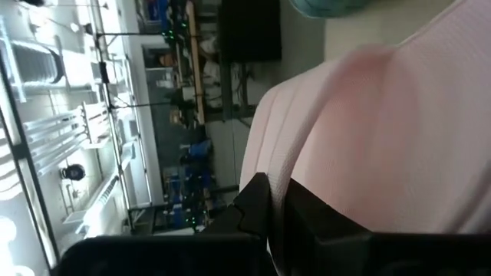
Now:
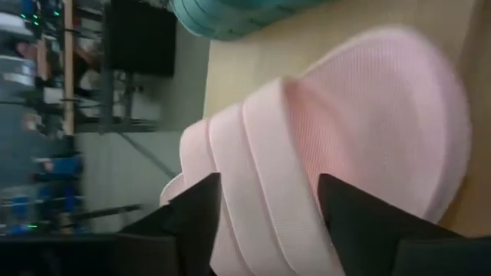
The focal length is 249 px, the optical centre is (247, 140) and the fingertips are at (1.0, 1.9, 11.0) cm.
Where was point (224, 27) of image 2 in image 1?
[341, 5]
